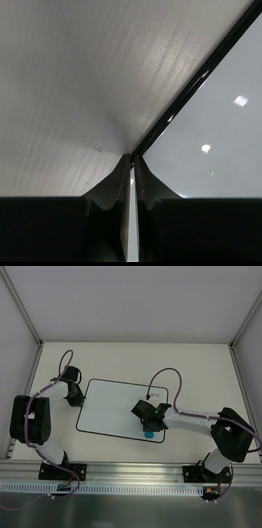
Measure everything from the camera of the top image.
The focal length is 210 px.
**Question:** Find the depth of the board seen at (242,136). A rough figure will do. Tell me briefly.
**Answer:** Depth: 155 millimetres.

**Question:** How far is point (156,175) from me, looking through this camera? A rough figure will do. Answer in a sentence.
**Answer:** It's about 167 millimetres away.

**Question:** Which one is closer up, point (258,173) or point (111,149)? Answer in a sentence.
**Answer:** Point (111,149) is closer.

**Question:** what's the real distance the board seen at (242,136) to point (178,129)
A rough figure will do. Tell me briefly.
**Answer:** approx 50 millimetres

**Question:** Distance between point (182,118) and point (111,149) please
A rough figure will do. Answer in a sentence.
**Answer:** The distance is about 53 millimetres.

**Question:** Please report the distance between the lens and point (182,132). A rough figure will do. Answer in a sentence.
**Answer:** The depth is 149 millimetres.

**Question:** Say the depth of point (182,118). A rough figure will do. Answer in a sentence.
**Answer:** It's roughly 142 millimetres from the lens.

